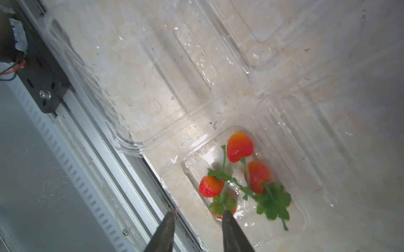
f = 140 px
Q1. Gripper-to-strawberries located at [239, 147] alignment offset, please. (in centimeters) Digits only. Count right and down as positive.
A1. (+3.4, -2.2)

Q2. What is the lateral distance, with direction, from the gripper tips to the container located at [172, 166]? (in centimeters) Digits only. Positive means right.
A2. -3.3

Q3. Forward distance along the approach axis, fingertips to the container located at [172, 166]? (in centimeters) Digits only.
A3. 7.0

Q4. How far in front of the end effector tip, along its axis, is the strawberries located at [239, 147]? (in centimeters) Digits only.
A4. 4.1

